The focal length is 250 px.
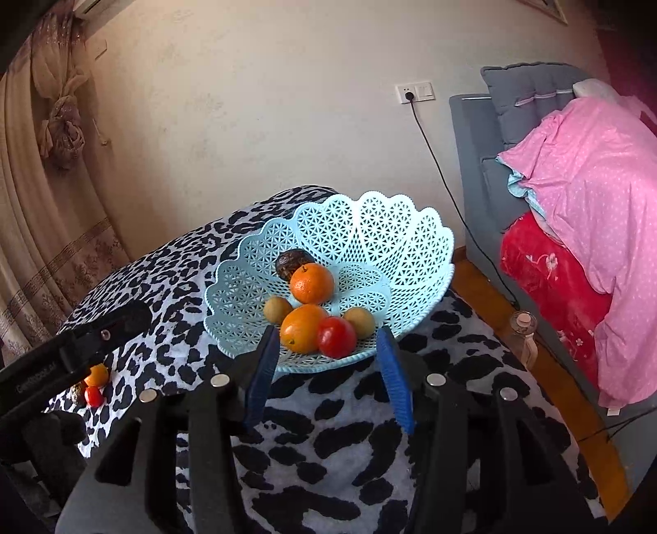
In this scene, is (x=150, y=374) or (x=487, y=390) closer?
(x=487, y=390)

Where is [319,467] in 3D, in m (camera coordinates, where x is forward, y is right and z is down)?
(0.118, -0.004, 0.119)

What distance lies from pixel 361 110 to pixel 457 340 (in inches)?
39.80

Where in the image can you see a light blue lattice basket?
(393,229)

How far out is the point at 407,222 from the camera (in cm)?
23.9

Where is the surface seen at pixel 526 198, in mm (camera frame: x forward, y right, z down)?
(721, 782, -277)

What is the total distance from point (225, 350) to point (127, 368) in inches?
8.39

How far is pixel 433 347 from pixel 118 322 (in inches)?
7.87

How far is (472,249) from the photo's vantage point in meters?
1.17

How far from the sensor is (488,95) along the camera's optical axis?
758mm

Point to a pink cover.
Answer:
(596, 172)

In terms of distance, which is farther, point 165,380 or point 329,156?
point 329,156

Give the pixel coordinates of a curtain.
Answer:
(44, 206)

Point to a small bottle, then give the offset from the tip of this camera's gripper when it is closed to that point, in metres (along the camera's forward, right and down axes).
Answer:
[523, 331], offset (0.500, 0.658, 0.169)

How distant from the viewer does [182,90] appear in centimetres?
72.7

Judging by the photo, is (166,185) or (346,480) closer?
(346,480)

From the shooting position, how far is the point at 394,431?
12.5cm

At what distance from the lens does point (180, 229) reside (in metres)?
1.03

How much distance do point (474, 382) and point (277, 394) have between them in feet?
0.46

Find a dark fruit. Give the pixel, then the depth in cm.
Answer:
(292, 261), 24.4 cm

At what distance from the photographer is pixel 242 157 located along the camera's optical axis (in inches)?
36.36

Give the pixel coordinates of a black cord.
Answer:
(410, 96)

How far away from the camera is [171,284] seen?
1.177 feet
